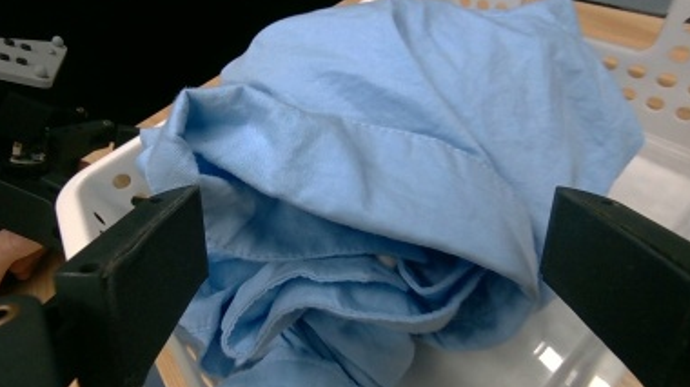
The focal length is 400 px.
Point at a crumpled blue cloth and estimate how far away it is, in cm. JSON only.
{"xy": [391, 177], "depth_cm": 10.4}
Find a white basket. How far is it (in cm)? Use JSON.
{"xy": [680, 59], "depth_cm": 20.2}
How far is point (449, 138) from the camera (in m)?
0.123
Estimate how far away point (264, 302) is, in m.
0.120
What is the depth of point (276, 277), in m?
0.113
